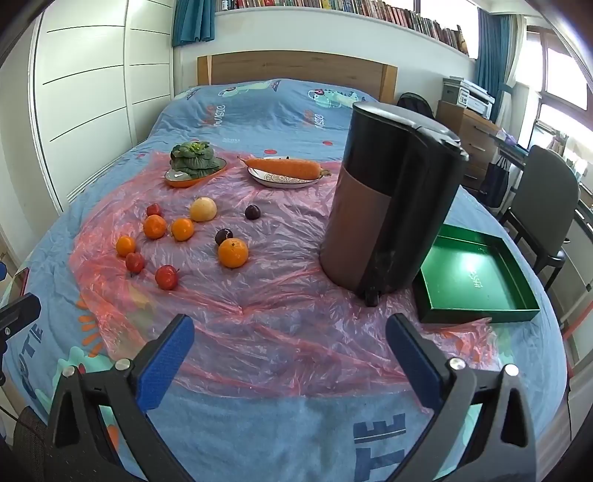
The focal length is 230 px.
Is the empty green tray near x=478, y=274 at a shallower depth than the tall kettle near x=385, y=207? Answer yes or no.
No

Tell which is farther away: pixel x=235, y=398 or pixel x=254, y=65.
Pixel x=254, y=65

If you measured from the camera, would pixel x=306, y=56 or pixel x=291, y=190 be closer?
Pixel x=291, y=190

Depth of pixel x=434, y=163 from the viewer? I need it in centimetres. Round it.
13 centimetres

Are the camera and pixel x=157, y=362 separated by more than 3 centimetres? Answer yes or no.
Yes

